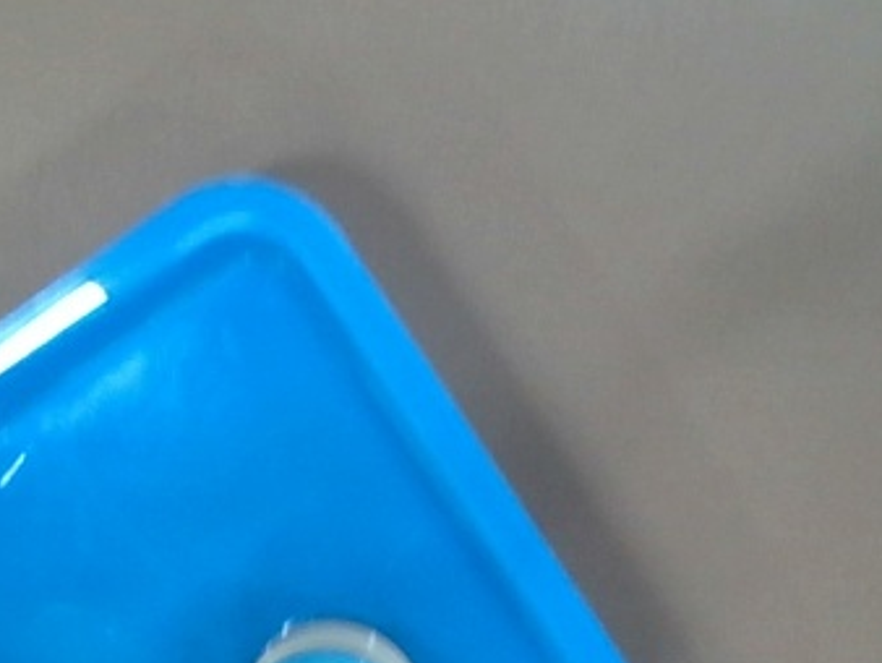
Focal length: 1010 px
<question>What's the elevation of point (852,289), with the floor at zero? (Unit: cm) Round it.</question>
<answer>approximately 0 centimetres</answer>
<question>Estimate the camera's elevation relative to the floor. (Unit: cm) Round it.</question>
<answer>approximately 32 centimetres</answer>
